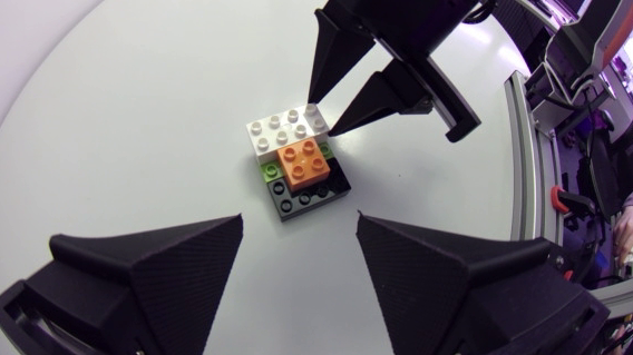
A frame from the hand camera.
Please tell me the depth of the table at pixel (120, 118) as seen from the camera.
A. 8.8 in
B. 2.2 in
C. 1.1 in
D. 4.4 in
A. 8.8 in
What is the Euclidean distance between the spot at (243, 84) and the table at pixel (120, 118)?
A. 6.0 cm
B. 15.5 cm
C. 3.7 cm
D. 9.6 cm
B. 15.5 cm
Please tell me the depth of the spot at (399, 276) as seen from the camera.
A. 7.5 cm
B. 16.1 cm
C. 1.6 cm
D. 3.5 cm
A. 7.5 cm
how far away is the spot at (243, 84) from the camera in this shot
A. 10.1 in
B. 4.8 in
A. 10.1 in
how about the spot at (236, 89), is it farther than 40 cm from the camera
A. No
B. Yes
A. No
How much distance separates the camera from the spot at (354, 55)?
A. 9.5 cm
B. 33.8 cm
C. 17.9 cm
C. 17.9 cm
